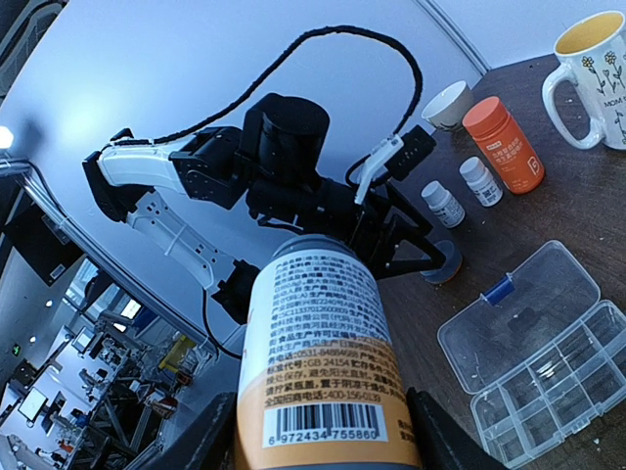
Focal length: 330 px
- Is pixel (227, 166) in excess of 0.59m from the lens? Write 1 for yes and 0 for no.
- 0
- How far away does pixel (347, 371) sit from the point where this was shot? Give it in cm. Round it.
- The camera sees pixel (347, 371) at a depth of 8cm.
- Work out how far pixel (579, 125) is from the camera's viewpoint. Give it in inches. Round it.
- The range from the camera to pixel (579, 125) is 12in.
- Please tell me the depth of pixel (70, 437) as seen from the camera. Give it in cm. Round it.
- Along the camera's viewing axis, pixel (70, 437) is 200cm out.
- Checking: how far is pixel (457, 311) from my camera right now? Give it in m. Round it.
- From the lens, pixel (457, 311) is about 0.31m away.
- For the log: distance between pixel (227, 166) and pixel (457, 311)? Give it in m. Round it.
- A straight line from pixel (227, 166) to pixel (457, 311) would be 0.27m long.
